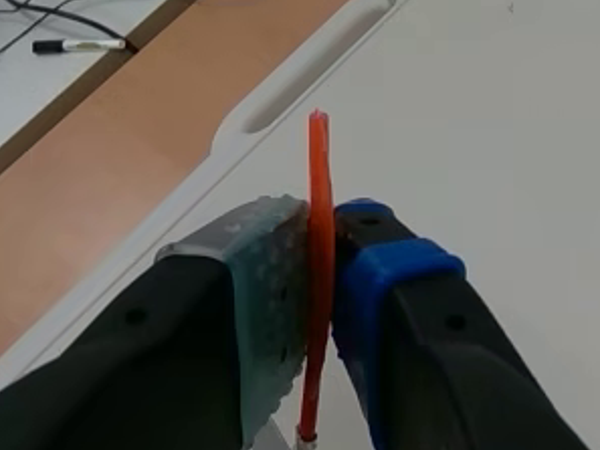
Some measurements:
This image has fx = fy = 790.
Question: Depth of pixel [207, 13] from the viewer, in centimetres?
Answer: 86.9

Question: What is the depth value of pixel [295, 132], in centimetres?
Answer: 36.4

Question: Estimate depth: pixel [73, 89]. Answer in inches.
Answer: 34.6

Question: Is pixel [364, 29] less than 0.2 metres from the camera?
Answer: No.

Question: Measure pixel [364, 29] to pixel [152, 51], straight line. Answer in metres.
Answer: 0.509

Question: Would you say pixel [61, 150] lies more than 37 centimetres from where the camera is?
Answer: Yes.

